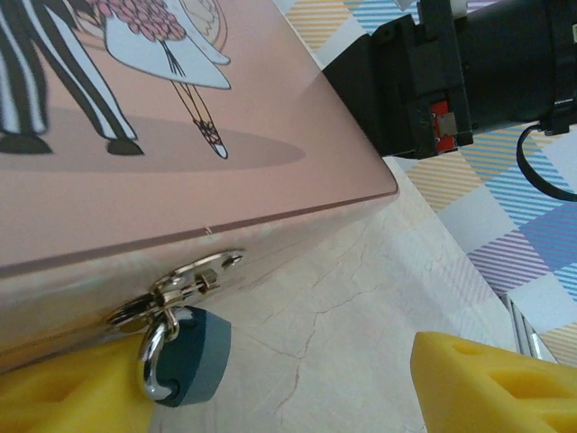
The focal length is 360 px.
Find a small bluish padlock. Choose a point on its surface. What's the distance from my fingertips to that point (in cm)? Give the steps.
Where the fingertips would meet: pixel (286, 351), depth ≈ 9.3 cm
Small bluish padlock: pixel (183, 369), depth ≈ 7.7 cm
Forward = object depth − fingertip depth = 7.7 − 9.3 = -1.6 cm
Right of the fingertips ≈ -2.3 cm
Down from the fingertips ≈ -0.2 cm
Total distance = √(forward² + right² + down²) = √((-1.6)² + (-2.3)² + (-0.2)²) = 2.8 cm
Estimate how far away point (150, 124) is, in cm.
6.4
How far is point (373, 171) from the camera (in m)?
0.14
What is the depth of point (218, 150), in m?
0.08
